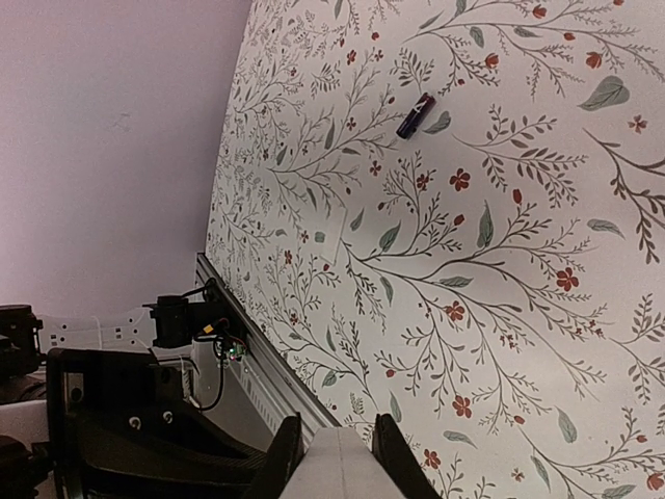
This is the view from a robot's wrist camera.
From the viewpoint, the surface at x=432, y=441 is farther than the surface at x=514, y=30 by approximately 6.1 cm.
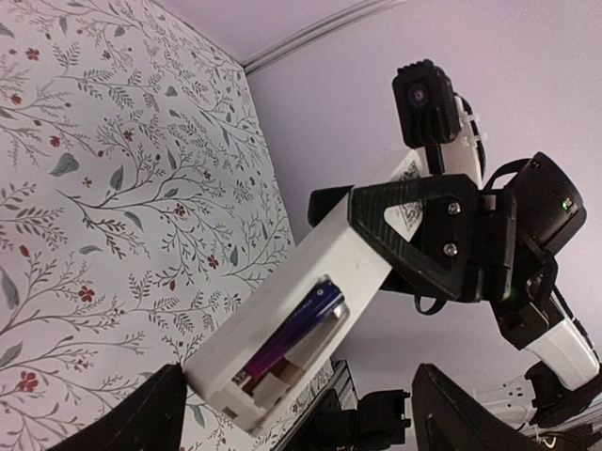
From the viewpoint, the surface at x=157, y=156 is farther than the surface at x=507, y=305 by approximately 13.2 cm.
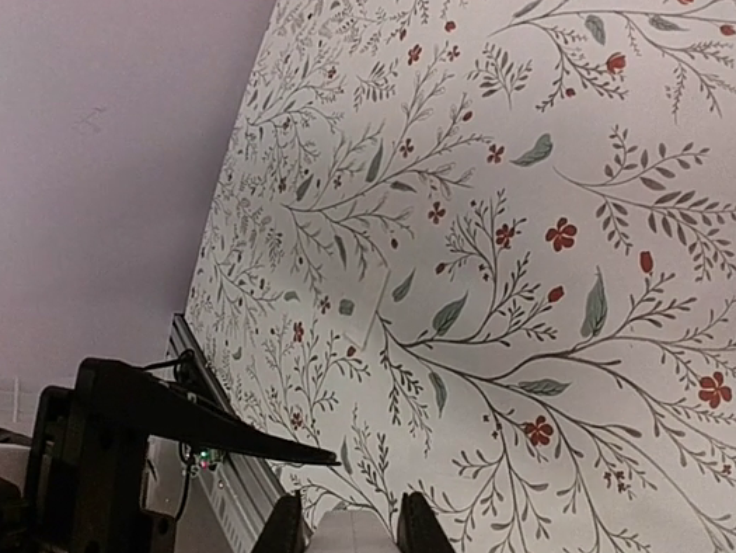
From the viewpoint, the surface at x=191, y=341 is farther than the surface at x=639, y=329 by approximately 47.3 cm.
